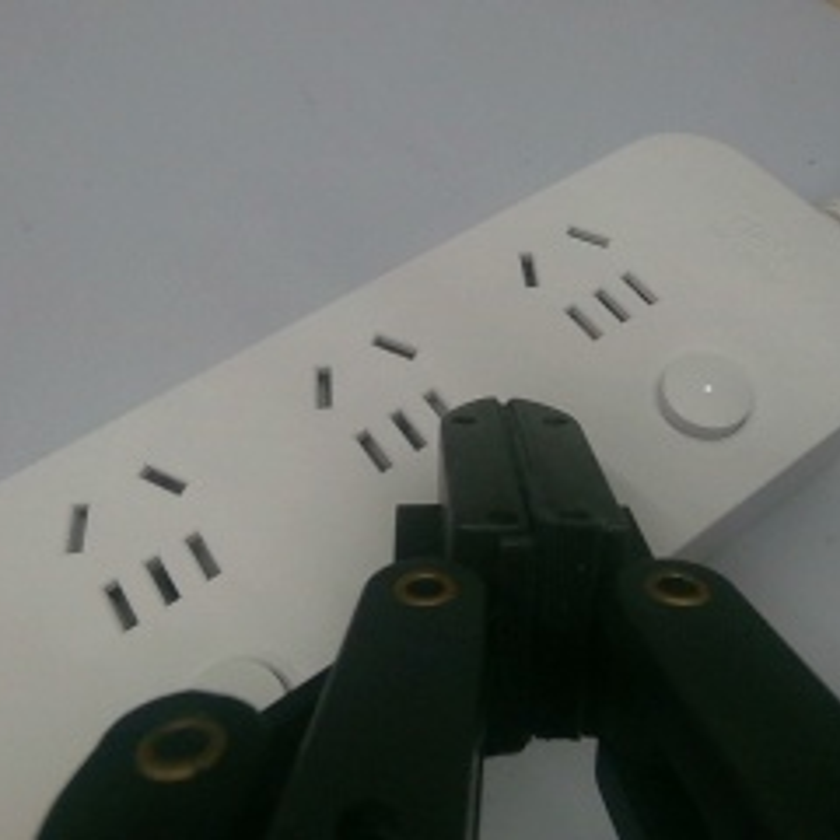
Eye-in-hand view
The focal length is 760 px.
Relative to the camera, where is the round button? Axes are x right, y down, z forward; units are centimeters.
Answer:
(4.6, -0.5, 12.1)
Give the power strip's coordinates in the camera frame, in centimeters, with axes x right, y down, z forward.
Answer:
(-3.2, 1.3, 11.3)
